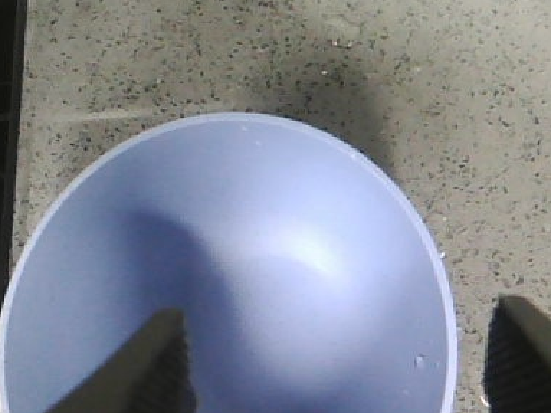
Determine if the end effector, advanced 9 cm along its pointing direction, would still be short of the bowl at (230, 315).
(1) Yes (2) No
(1) Yes

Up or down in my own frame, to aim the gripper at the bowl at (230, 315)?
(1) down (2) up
(1) down

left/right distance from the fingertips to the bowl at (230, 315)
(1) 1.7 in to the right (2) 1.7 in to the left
(2) 1.7 in to the left

